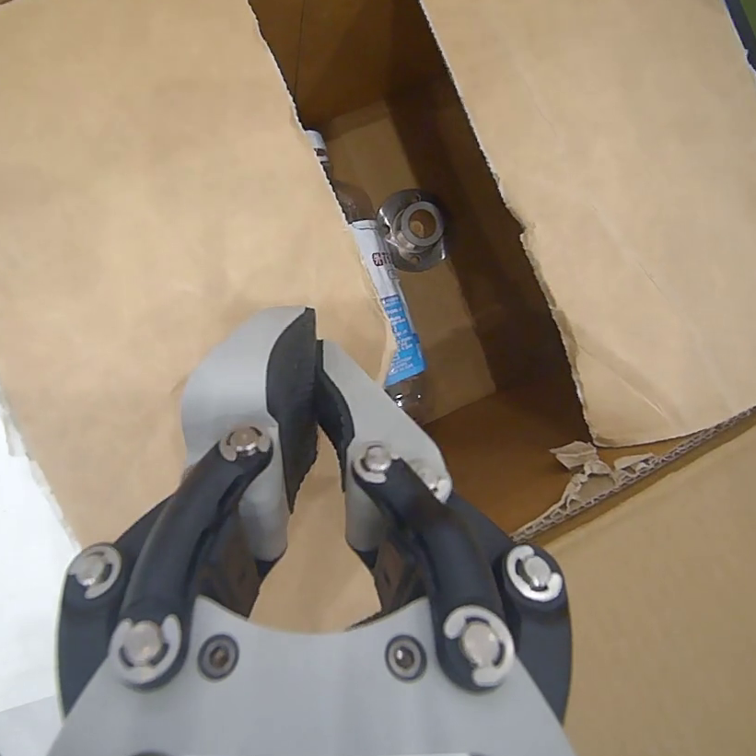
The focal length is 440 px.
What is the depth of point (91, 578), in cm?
7.2
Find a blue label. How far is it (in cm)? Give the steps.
Pixel: (408, 364)
Endpoints: (401, 296), (405, 378)
Size in pixels = √((405 − 401)² + (378 − 296)²) = 82 px
Physical size ≈ 4.7 cm
Distance from the camera = focal length × physical size / size in pixels = 440 × 4.7 / 82 = 25.2 cm
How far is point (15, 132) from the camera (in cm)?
13.5
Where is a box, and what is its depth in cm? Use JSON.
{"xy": [117, 171], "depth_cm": 13.8}
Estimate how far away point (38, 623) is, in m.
0.28
